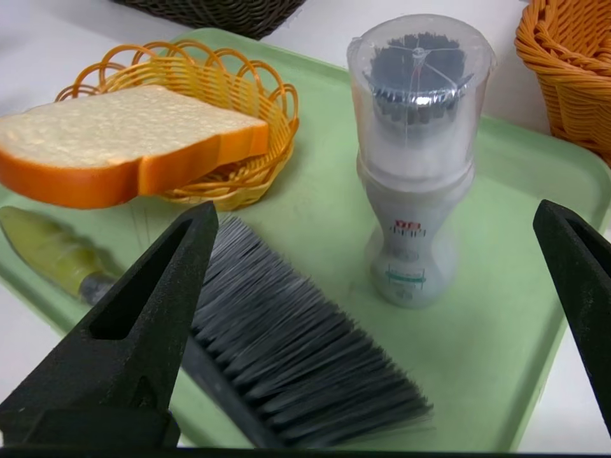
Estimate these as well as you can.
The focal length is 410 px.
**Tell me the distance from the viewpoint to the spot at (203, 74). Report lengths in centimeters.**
~31 centimeters

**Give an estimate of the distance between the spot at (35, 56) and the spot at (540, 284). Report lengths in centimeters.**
~51 centimeters

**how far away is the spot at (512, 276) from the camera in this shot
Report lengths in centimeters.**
~23 centimeters

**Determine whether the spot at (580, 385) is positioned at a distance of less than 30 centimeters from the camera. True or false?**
true

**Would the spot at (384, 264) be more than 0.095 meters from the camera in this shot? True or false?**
true

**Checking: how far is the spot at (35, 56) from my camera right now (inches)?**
~17 inches

